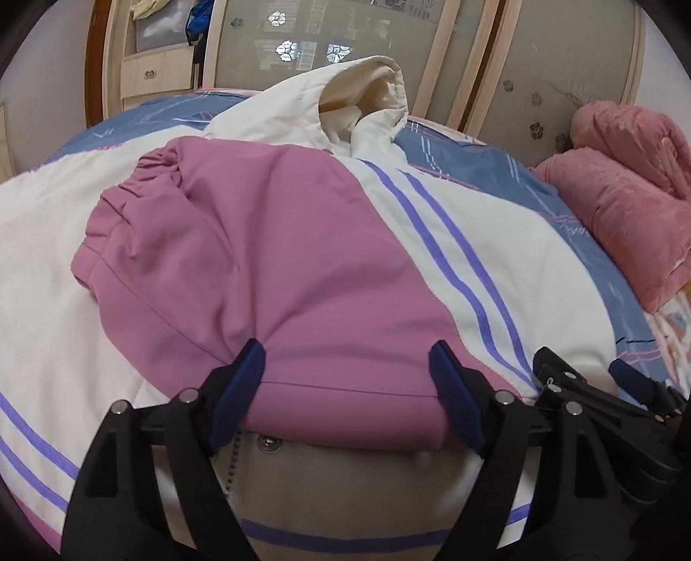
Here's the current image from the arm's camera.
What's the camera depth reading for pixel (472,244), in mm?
163 millimetres
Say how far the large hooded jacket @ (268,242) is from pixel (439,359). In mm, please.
95 millimetres
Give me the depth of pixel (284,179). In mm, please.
146 millimetres
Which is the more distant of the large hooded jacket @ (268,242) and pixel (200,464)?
the large hooded jacket @ (268,242)
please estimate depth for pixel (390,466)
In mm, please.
84 millimetres
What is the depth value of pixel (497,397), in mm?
69 millimetres
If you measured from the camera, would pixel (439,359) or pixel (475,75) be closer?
pixel (439,359)
